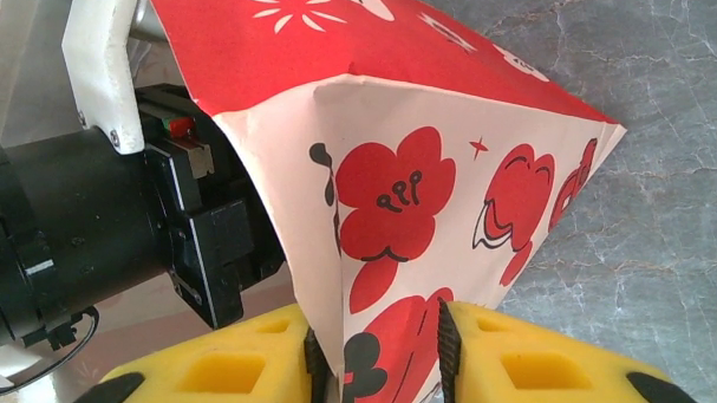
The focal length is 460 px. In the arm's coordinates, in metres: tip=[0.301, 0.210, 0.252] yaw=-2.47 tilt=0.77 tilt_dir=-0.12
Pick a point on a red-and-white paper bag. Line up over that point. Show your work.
Red-and-white paper bag: at (402, 188)
Where the gripper would land: (596, 224)
Error right in the picture ≈ -0.004 m
Error up in the picture ≈ 0.027 m
Picture right, in the arm's axes = (cos(yaw), sin(yaw)) = (cos(-2.47), sin(-2.47)) = (-0.783, -0.622)
Picture up, in the arm's axes = (-sin(yaw), cos(yaw)) = (0.622, -0.783)
Move = error right · picture right + error up · picture up = -0.004 · (-0.783, -0.622) + 0.027 · (0.622, -0.783) = (0.020, -0.019) m
Target = tip + move = (0.301, 0.210) + (0.020, -0.019) = (0.321, 0.191) m
Distance to move = √(0.020² + (-0.019)²) = 0.028 m
Lined up to begin with (within 0.02 m)? 0.028 ≥ 0.02, so no
